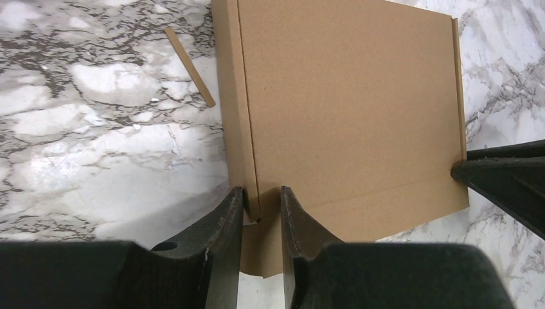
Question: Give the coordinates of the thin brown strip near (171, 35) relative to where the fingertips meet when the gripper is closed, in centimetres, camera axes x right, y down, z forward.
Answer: (-5.2, -8.8, 0.8)

